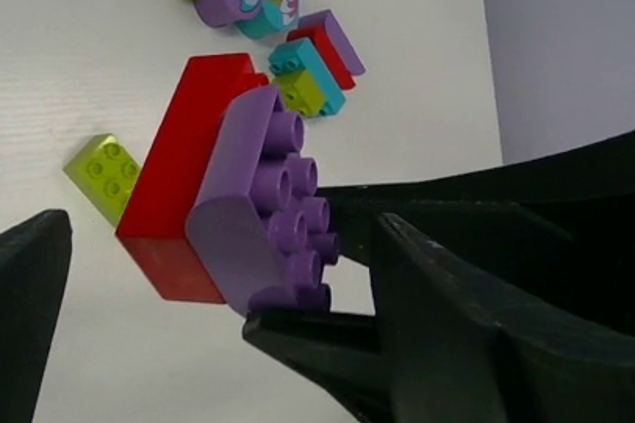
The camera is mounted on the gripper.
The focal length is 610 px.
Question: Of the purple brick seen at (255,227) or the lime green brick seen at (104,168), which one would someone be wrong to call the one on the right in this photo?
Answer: The lime green brick.

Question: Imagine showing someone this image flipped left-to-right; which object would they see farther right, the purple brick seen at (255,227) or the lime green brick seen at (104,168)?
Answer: The lime green brick.

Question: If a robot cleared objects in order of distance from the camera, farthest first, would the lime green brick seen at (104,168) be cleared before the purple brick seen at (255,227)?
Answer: Yes.

